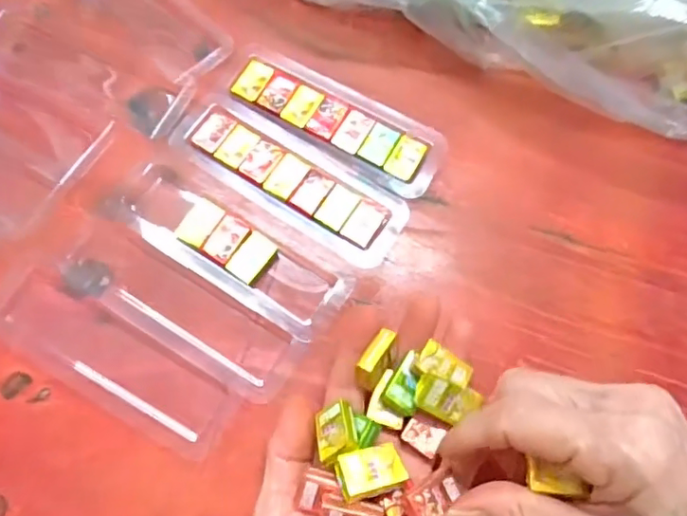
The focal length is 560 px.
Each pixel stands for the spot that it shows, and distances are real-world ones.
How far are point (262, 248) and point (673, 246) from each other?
0.774 feet

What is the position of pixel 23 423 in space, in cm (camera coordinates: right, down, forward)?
(-15.7, 8.1, 27.2)

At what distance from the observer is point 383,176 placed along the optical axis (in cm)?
32.0

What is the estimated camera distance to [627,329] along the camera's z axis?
1.038 ft

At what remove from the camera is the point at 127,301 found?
0.967 ft

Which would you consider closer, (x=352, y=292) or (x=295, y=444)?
(x=295, y=444)

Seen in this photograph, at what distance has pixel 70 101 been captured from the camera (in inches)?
13.17

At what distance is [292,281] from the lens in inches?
11.95

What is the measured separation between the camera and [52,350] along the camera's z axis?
284 mm

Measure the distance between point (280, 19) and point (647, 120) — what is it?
0.24 meters

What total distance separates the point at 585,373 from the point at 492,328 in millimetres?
55

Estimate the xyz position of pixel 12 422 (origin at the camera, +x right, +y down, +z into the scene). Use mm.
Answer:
(-162, 81, 273)

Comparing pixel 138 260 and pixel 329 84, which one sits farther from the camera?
pixel 329 84

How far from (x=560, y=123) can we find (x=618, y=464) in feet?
0.76

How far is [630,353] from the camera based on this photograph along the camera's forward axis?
1.023ft

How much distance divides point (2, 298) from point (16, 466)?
86 millimetres

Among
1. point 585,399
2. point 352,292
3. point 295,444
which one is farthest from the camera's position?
point 352,292

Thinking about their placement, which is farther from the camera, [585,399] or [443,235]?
[443,235]

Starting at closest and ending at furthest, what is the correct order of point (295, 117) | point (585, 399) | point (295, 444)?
point (585, 399)
point (295, 444)
point (295, 117)

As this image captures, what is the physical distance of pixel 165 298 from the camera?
296mm

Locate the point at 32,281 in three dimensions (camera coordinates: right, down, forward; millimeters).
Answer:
(-166, 12, 297)

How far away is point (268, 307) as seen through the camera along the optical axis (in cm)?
29.3

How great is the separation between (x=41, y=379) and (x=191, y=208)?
115mm
